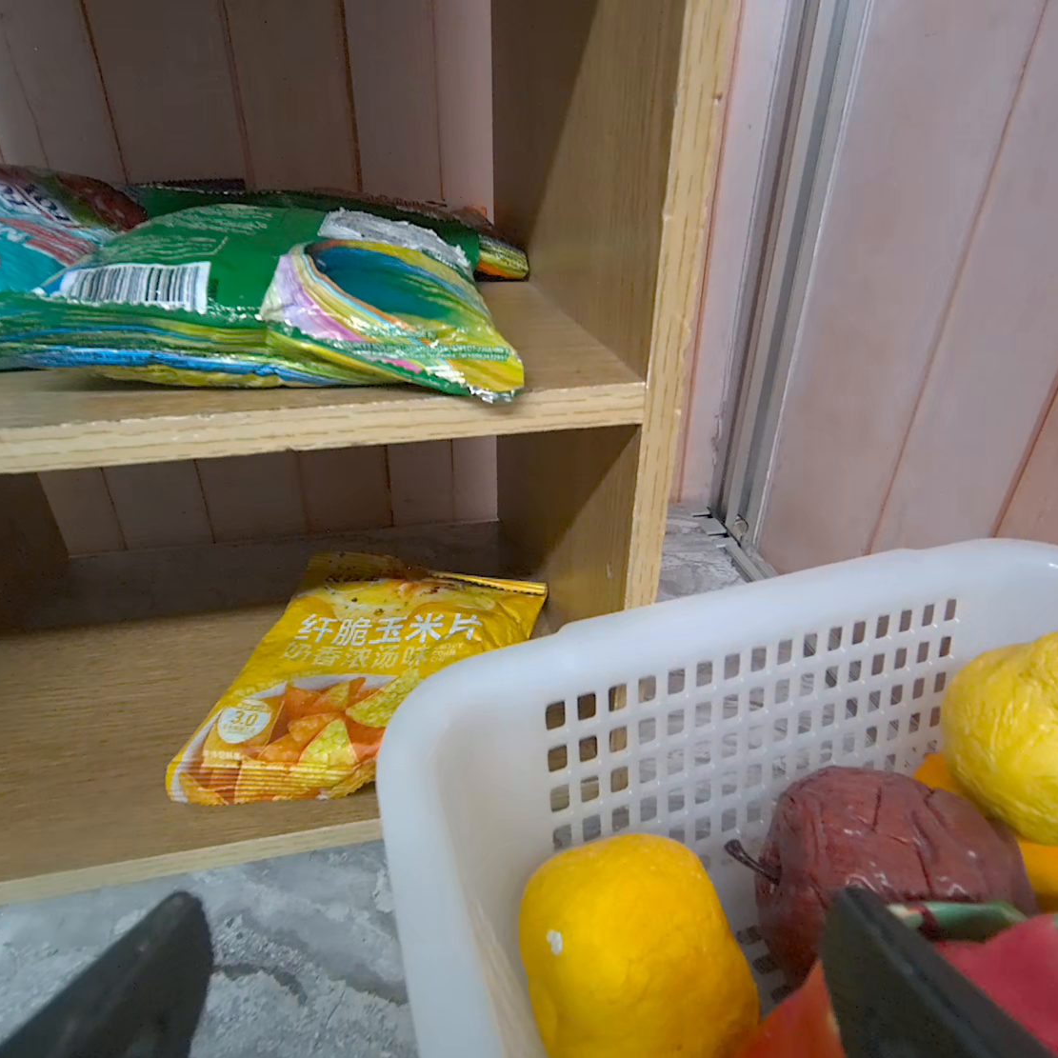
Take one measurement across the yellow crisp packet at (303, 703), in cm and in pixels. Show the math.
Real span ≈ 14.4 cm
Edge pixels: (194, 803), (447, 573)
Span in pixels = sqrt((447 - 194)^2 + (803 - 573)^2) = 342 px
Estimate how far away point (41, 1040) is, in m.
0.07
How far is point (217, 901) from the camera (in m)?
0.24
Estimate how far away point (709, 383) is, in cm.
50.6
